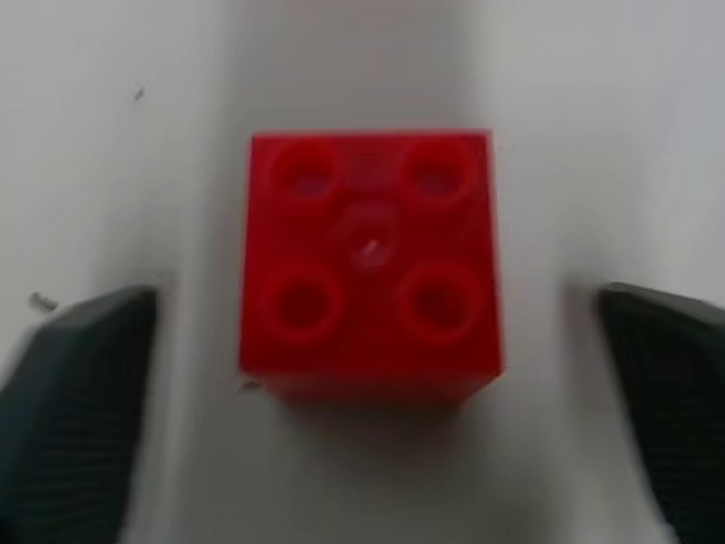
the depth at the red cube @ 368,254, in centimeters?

8.1 centimeters, roughly.

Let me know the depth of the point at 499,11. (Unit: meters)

Its depth is about 0.120 meters.

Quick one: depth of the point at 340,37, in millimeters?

Close to 120 millimeters.

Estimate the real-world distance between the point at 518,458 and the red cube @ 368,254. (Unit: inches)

Estimated: 1.6 inches.

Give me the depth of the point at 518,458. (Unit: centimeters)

I'd estimate 10.0 centimeters.

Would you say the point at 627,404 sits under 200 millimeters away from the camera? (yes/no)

yes

